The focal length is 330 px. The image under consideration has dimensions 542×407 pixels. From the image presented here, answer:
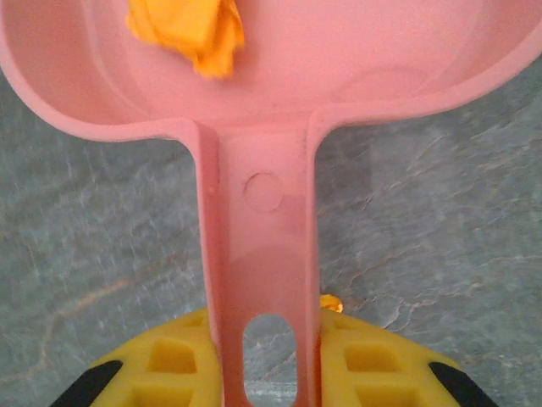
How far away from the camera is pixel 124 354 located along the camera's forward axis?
0.213 ft

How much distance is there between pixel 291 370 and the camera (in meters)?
0.247

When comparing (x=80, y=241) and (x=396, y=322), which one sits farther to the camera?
(x=80, y=241)

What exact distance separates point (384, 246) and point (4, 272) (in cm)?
33.5

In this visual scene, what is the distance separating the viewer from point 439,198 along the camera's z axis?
241 millimetres

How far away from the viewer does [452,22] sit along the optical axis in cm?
9.4

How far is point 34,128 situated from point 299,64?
0.317m

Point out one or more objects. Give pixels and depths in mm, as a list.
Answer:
- pink dustpan (263,196): 72 mm
- orange scrap (190,30): 98 mm

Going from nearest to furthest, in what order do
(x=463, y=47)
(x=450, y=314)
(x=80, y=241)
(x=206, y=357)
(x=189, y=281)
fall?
(x=206, y=357) < (x=463, y=47) < (x=450, y=314) < (x=189, y=281) < (x=80, y=241)

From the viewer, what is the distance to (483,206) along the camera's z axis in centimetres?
23.6

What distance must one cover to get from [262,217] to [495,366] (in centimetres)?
24.1

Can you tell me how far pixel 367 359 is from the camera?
0.070 metres

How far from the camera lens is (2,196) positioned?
310 millimetres

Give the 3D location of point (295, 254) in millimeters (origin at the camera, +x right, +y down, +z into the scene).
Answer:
(5, 12, 74)

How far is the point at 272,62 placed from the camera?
0.339 ft

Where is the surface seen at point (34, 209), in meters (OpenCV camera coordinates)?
(-0.221, 0.008, 0.302)

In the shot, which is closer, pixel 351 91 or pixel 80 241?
pixel 351 91
